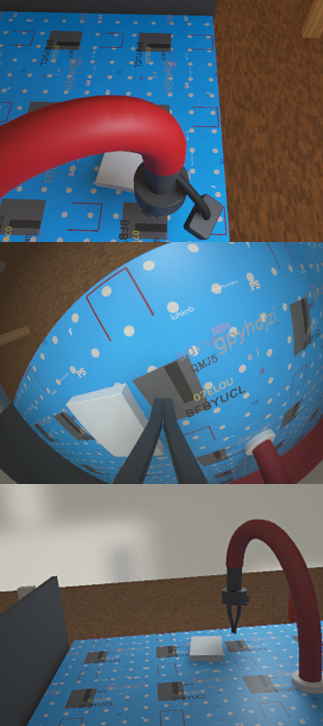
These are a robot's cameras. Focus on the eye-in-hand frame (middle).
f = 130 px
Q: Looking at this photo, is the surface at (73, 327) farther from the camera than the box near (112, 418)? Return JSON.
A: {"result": false}
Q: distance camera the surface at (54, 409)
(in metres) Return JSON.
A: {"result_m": 0.183}
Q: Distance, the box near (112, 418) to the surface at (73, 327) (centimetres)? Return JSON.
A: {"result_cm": 12.5}
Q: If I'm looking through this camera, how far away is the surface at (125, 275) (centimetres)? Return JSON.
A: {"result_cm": 10.0}
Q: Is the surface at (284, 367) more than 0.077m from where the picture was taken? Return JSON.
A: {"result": true}
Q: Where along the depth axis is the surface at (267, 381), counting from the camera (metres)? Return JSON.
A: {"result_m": 0.143}
